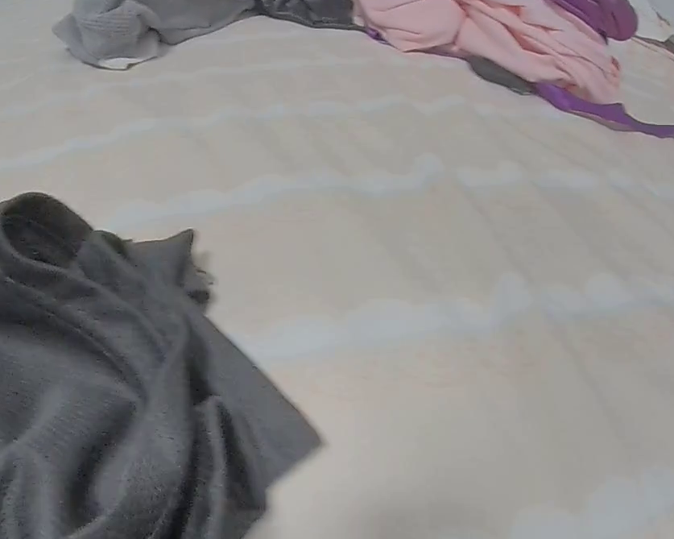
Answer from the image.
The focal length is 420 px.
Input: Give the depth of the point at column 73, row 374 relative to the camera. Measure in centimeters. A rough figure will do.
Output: Around 10 cm
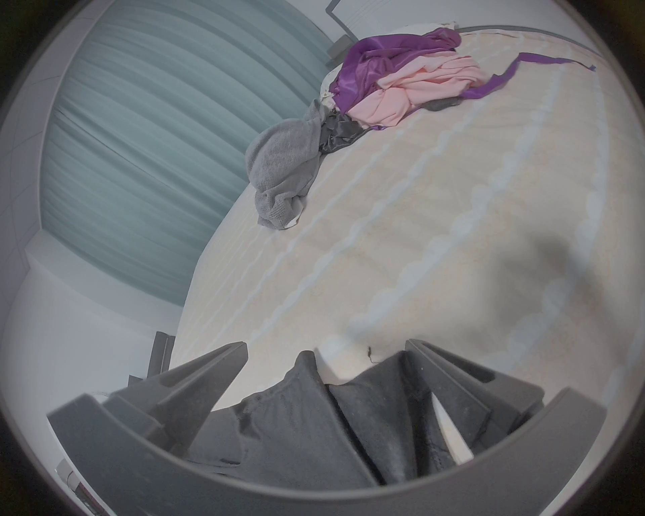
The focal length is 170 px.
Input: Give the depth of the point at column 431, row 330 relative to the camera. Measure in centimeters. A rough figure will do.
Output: Around 9 cm
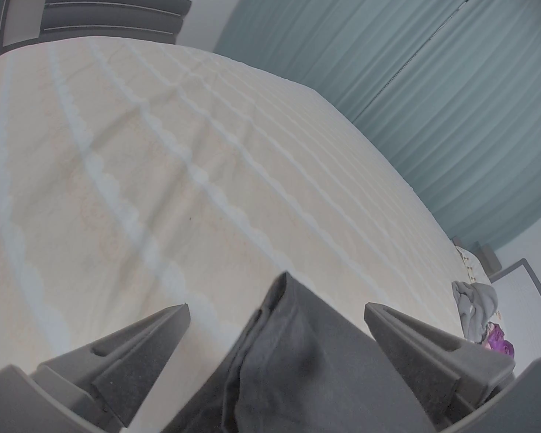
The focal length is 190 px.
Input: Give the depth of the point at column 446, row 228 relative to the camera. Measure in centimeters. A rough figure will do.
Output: Around 124 cm
